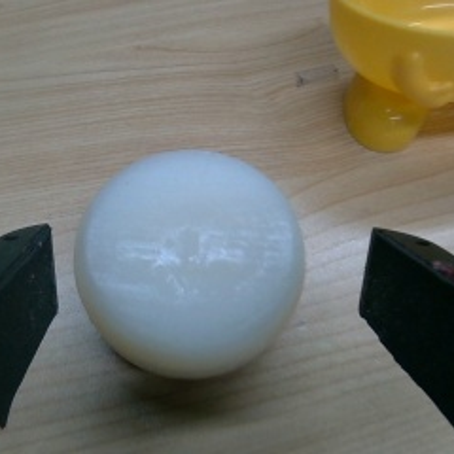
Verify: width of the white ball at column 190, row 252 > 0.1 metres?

no

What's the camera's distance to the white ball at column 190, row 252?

0.11 metres

